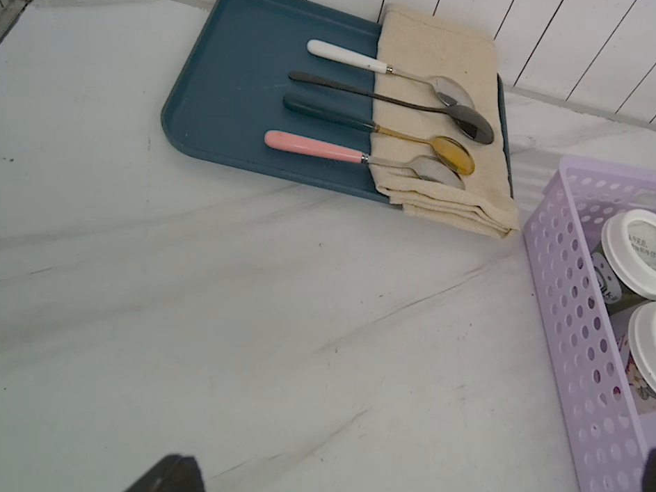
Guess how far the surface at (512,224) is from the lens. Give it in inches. 14.9 inches, roughly.
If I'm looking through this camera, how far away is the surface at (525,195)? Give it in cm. Estimated at 44.3 centimeters.
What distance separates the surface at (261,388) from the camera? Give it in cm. Estimated at 31.8 centimeters.
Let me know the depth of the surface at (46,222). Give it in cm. 34.9 centimeters from the camera.
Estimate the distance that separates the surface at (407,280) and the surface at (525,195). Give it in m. Around 0.169 meters.
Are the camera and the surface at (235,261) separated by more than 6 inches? yes
